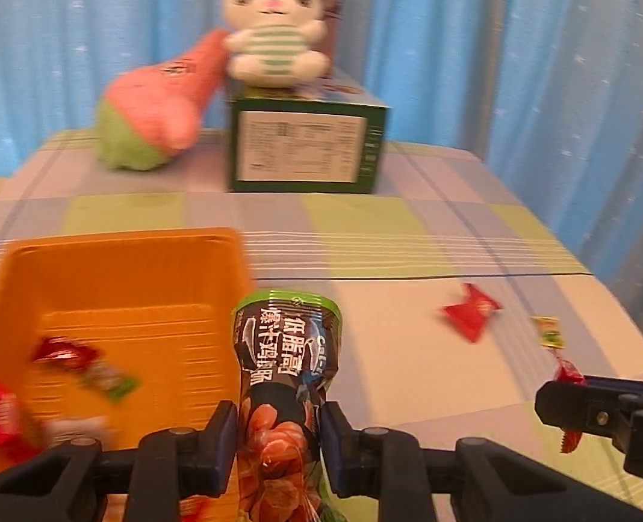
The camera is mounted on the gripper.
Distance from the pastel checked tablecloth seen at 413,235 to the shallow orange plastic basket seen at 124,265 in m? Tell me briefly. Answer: Estimated: 0.342 metres.
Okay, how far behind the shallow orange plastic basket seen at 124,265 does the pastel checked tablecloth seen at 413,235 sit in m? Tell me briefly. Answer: By about 0.190 metres.
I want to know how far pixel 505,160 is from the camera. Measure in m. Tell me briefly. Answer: 0.944 metres from the camera.
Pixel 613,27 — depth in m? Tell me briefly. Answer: 0.679 metres from the camera.
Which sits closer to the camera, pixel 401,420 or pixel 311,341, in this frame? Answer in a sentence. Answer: Pixel 311,341 is closest.
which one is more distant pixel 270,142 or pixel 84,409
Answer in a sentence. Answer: The more distant is pixel 270,142.
